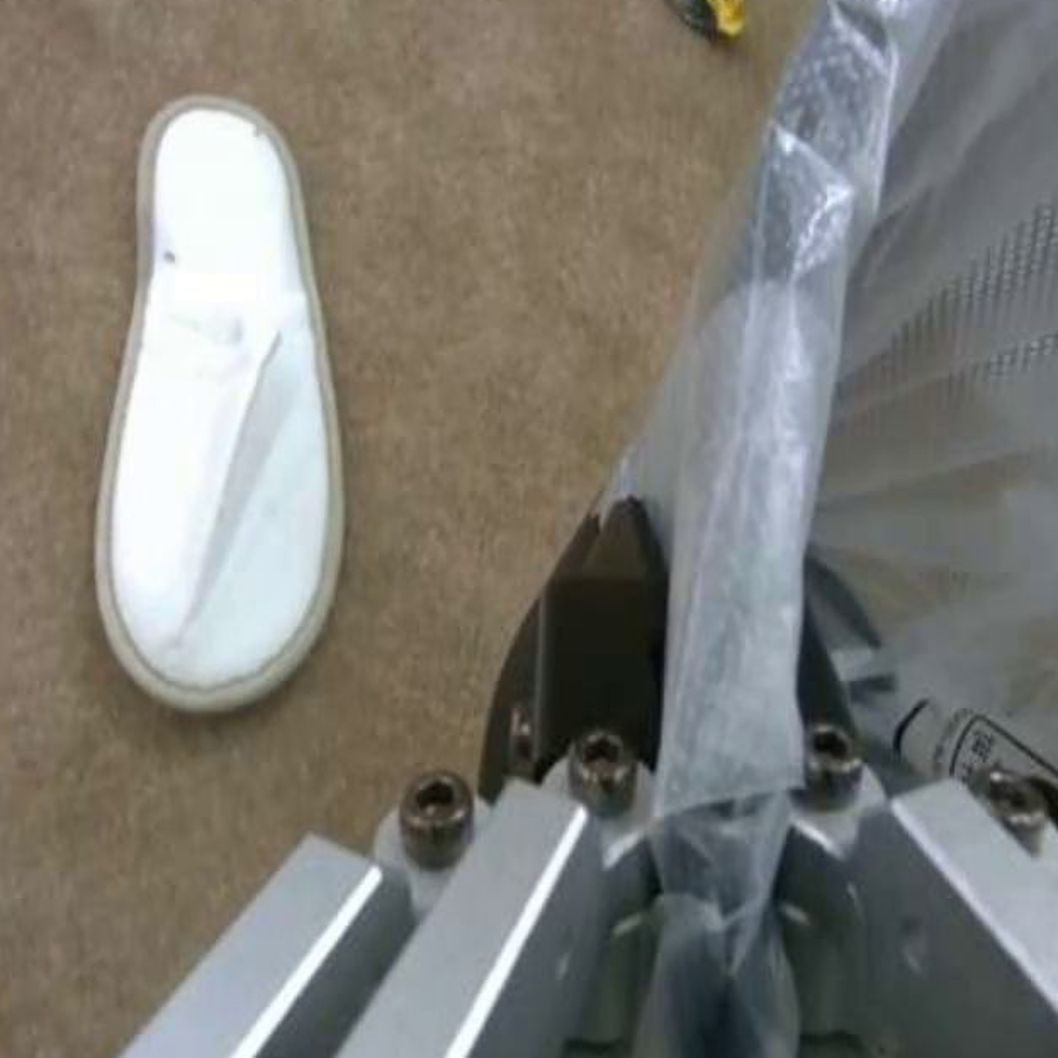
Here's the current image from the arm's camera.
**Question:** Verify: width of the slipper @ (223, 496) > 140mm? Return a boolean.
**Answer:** False

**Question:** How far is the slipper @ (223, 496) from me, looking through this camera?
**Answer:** 15.4in

